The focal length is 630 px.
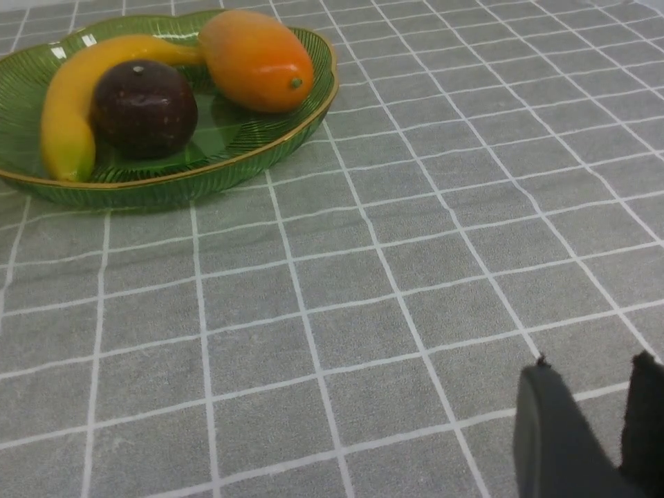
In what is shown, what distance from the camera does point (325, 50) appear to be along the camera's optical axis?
0.45 metres

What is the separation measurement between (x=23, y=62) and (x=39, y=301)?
22.3 centimetres

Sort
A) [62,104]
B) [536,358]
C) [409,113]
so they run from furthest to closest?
[409,113], [62,104], [536,358]

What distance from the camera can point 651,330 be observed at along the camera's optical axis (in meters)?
0.28

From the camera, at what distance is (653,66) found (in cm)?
48.3

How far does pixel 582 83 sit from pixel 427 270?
9.54 inches

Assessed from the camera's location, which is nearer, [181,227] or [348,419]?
[348,419]

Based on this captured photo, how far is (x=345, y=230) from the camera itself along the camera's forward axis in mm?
352

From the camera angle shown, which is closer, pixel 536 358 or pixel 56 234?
pixel 536 358

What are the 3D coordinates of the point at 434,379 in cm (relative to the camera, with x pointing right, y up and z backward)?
(4.4, -5.6, -26.9)

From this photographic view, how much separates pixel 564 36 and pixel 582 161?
0.20 meters

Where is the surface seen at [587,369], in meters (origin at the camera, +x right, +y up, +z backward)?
(0.110, -0.052, -0.268)

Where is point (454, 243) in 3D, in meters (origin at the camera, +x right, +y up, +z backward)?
(0.066, 0.003, -0.338)

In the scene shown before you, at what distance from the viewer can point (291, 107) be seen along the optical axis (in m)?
0.43

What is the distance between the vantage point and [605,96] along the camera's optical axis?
0.45 metres

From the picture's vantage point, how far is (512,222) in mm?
349

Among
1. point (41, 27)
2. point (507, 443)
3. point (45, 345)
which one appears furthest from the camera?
point (41, 27)

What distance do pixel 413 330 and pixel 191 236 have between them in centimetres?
14.1

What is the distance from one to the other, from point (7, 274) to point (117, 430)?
13.3 cm

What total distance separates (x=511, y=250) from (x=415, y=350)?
3.44 inches

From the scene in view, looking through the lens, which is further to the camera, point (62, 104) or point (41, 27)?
point (41, 27)

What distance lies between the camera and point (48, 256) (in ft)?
1.15

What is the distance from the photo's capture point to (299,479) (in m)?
0.24
